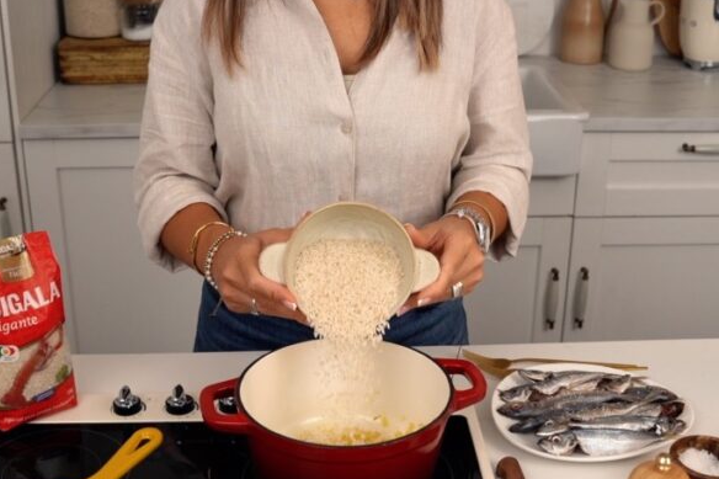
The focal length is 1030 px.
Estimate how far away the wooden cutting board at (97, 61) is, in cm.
253.1
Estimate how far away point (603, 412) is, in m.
1.151
